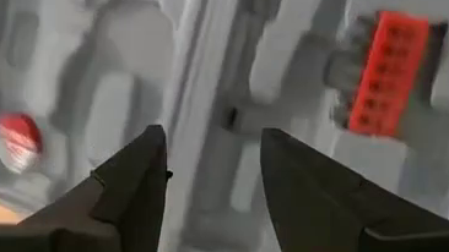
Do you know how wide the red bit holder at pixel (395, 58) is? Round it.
~2 cm
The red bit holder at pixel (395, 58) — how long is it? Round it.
~5 cm
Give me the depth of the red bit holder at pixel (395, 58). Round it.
~16 cm
